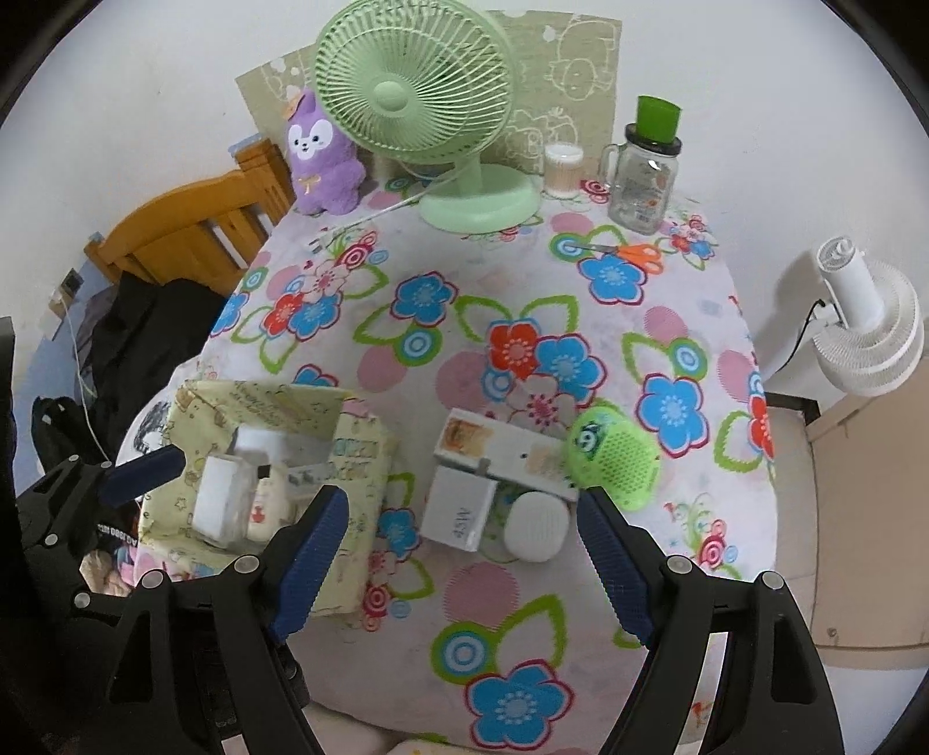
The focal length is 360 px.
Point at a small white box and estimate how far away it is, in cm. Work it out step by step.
Pixel: (456, 513)
Edges: (446, 545), (468, 472)
Apparent span = √((468 - 446)² + (545 - 472)²) = 76 px
Actual span ≈ 5.7 cm
Depth = focal length × actual span / apparent span = 360 × 5.7 / 76 = 27.0 cm
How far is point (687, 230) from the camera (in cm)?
40.4
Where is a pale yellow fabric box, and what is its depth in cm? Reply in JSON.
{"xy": [354, 453], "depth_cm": 23.2}
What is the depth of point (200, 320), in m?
0.77
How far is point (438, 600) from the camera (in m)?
0.25
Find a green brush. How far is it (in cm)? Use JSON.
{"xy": [612, 458], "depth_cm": 26.6}
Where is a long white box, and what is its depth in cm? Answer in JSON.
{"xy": [494, 447], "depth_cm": 28.4}
